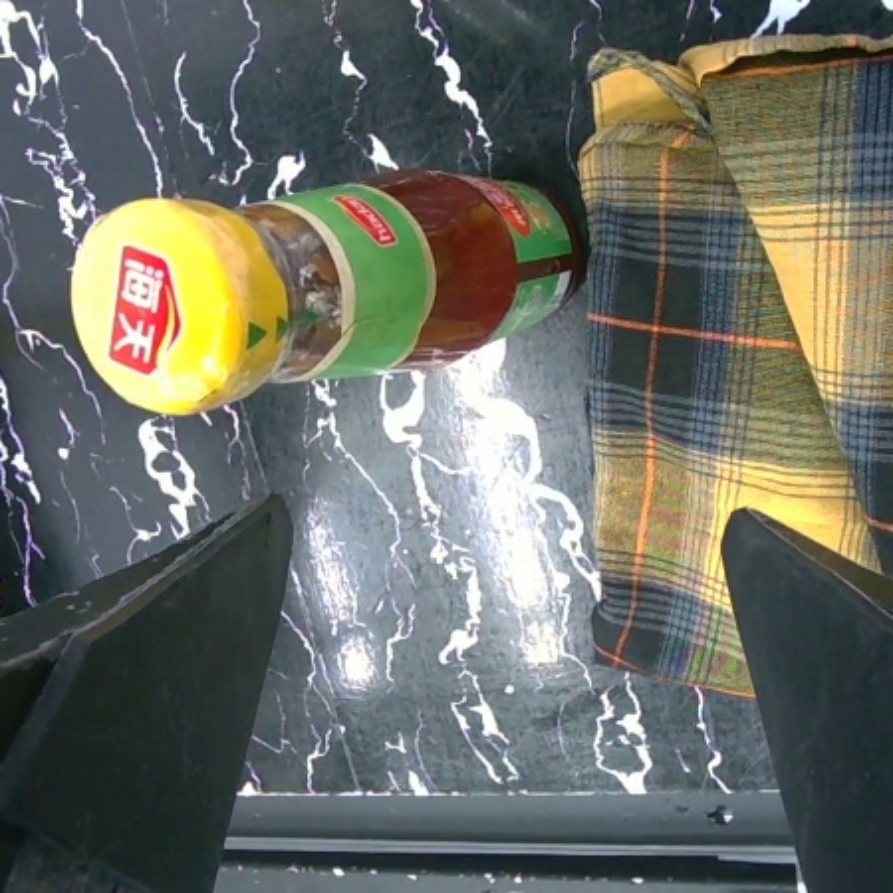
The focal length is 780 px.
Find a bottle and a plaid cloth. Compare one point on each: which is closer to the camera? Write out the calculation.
Bottle: at (207, 302), depth ≈ 11.3 cm
Plaid cloth: at (864, 282), depth ≈ 21.4 cm
Comparison: 11.3 < 21.4
Answer: bottle
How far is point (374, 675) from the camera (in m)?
0.361
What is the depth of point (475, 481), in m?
0.320
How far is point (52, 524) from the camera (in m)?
0.400
